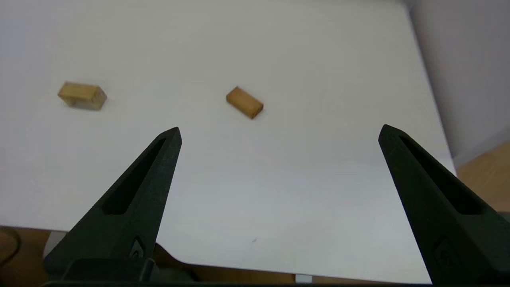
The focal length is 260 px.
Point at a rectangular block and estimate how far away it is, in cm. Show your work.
Location: (245, 103)
Endpoints: (230, 91), (259, 113)
Apparent size = √((259 - 230)² + (113 - 91)²) = 36 px
Actual size ≈ 6.2 cm
Depth = focal length · actual size / apparent size = 260 · 6.2 / 36 = 44.8 cm
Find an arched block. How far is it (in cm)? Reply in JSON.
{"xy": [82, 95], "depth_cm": 41.1}
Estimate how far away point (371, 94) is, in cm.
46.0
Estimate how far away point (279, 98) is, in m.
0.452
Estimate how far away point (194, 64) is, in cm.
48.9
